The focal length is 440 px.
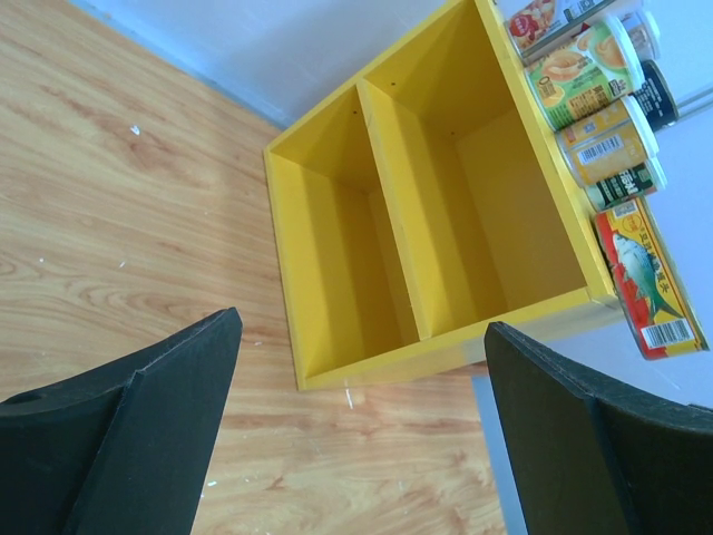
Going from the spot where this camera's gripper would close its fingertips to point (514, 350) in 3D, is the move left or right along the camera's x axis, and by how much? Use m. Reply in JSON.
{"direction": "right", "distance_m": 0.043}

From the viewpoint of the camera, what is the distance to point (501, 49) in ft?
1.354

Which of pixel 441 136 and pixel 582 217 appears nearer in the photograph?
pixel 582 217

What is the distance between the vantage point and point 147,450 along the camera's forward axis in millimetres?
85

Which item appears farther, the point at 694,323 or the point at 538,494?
the point at 694,323

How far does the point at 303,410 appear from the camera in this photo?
1.675 feet

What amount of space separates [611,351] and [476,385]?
25.7 centimetres

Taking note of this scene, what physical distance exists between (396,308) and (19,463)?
2.203 ft

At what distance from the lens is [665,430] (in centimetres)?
6.2

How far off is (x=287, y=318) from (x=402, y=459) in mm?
268

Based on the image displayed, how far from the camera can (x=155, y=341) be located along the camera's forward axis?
0.404 metres

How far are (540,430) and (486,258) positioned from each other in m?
0.525

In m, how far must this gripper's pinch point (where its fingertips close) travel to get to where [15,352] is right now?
0.311

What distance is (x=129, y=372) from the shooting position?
0.288 ft

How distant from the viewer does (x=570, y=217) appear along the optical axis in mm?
349

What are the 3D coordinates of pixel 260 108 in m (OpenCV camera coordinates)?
(-0.158, -0.249, 0.663)

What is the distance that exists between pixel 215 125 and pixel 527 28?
0.392 metres

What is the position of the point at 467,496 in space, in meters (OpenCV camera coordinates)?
(0.170, 0.368, 0.707)

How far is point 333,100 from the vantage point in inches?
21.62

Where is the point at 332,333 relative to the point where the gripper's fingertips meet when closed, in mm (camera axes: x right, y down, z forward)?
(-40, 64, 430)

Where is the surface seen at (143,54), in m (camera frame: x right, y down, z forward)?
(-0.267, -0.264, 0.521)

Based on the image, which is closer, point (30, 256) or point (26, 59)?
point (30, 256)

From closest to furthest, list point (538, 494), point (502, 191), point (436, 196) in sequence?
point (538, 494), point (436, 196), point (502, 191)

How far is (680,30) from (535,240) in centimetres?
45.6

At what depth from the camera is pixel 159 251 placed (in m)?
0.443

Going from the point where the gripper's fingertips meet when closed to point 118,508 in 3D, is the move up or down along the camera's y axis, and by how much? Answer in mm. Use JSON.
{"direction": "down", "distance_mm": 24}

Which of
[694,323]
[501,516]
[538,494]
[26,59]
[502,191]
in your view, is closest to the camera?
[538,494]
